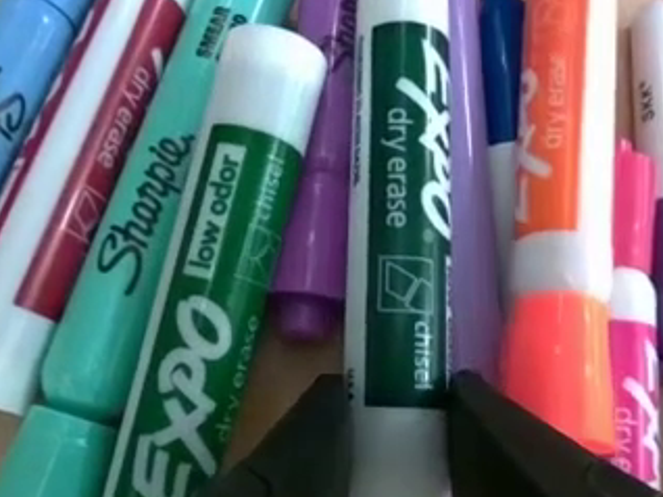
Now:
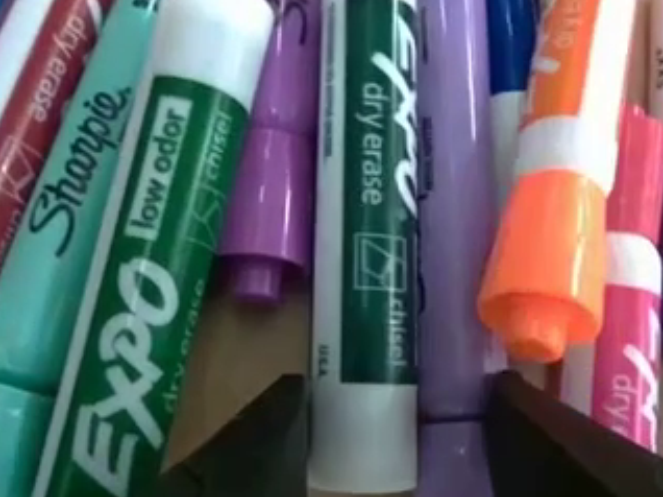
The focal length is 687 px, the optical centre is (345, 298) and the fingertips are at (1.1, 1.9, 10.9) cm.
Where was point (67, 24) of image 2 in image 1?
[133, 75]
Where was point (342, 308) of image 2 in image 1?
[367, 330]
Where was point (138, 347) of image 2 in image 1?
[193, 380]
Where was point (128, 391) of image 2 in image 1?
[183, 422]
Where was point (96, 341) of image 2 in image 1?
[156, 374]
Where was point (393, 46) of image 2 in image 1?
[421, 72]
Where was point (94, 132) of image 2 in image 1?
[160, 177]
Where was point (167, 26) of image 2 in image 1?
[228, 77]
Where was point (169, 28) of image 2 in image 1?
[230, 79]
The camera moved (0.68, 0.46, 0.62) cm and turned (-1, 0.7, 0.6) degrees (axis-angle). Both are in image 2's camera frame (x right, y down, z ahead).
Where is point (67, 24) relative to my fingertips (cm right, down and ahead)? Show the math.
In image 1: (133, 75)
Lens distortion: small
With the camera's turn undone = (133, 75) rotated by (1, -0.7, -0.6) degrees = (120, 63)
Disparity in x = 120 − 67 = 53 px
Pixels from centre = 120 − 345 = -225 px
Depth = (focal length × move right − pixels from centre × move ahead) ÷ disparity = (687 × 0.68 − (-225) × 0.62) ÷ 53 = (467.16 − (-139.5)) ÷ 53 = 606.66 ÷ 53 = 11.4 cm
Right of the camera = (x − centre x) × depth ÷ focal length = (67 − 345) × 11.4 ÷ 687 = -4.6 cm
Down from the camera = (y − centre y) × depth ÷ focal length = (24 − 298) × 11.4 ÷ 687 = -4.5 cm
Offset = (right, down, depth) − fingertips = (-4.6, -4.5, 11.4) − (1.1, 1.9, 10.9) = (-5.7, -6.4, 0.5) cm
If I closed now, would that point be between the fingertips? no
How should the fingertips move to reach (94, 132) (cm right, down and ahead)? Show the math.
In image 1: (160, 177)
Lens distortion: small
With the camera's turn undone = (160, 177) rotated by (1, -0.7, -0.6) degrees = (149, 166)
Disparity in x = 149 − 94 = 55 px
Pixels from centre = 149 − 345 = -196 px
Depth = (focal length × move right − pixels from centre × move ahead) ÷ disparity = (687 × 0.68 − (-196) × 0.62) ÷ 55 = (467.16 − (-121.52)) ÷ 55 = 588.68 ÷ 55 = 10.7 cm
Right of the camera = (x − centre x) × depth ÷ focal length = (94 − 345) × 10.7 ÷ 687 = -3.9 cm
Down from the camera = (y − centre y) × depth ÷ focal length = (132 − 298) × 10.7 ÷ 687 = -2.6 cm
Offset = (right, down, depth) − fingertips = (-3.9, -2.6, 10.7) − (1.1, 1.9, 10.9) = (-5.0, -4.5, -0.2) cm
If I closed now, would that point be between the fingertips? no
